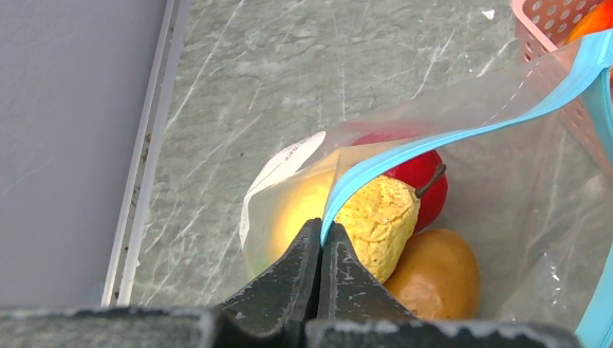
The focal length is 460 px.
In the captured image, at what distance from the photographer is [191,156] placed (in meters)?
0.459

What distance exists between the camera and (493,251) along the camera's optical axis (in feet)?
1.102

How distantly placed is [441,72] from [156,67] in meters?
0.328

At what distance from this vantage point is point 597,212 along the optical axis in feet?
1.052

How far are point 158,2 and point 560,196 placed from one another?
0.510 metres

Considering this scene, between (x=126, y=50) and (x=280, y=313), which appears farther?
(x=126, y=50)

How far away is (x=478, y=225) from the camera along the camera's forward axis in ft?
1.135

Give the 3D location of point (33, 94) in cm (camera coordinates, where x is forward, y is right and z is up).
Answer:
(41.8, -23.7, 6.9)

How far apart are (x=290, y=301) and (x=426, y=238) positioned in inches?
7.32

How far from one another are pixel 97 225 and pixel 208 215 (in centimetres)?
12.8

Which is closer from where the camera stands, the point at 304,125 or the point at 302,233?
the point at 302,233

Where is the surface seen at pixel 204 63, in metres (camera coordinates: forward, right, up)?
(0.497, -0.107, 0.117)

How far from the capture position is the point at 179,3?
1.872ft

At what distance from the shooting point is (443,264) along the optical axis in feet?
0.787

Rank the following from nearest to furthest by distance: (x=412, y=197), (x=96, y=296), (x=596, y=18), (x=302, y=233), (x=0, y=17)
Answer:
(x=302, y=233), (x=412, y=197), (x=596, y=18), (x=0, y=17), (x=96, y=296)

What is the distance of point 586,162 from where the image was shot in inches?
13.21

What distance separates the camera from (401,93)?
1.340 ft

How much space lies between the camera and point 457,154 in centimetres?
37.1

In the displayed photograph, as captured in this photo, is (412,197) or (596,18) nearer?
(412,197)

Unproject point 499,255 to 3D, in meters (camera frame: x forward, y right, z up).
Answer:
(0.333, 0.146, -0.062)

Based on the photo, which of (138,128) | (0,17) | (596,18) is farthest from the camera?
(138,128)

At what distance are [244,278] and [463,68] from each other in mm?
266

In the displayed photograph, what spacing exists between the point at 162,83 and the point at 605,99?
0.483m
